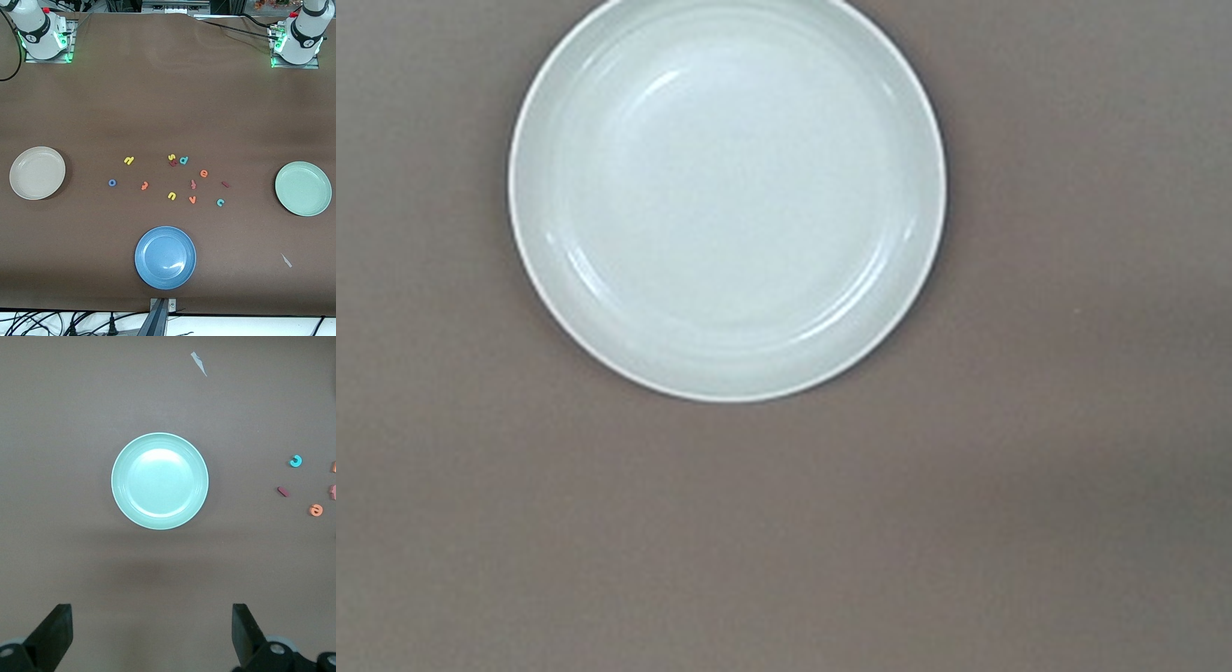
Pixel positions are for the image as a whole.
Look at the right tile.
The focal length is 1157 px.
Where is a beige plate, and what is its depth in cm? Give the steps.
Pixel: (730, 183)
Edges: (506, 185), (947, 185)
Span in pixels = 947 − 506 = 441 px
Physical span ≈ 20.1 cm
Distance from the camera = focal length × physical span / span in pixels = 1157 × 20.1 / 441 = 52.7 cm
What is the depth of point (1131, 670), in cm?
60.1
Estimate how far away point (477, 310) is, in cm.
56.5
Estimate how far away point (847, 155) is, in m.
0.539
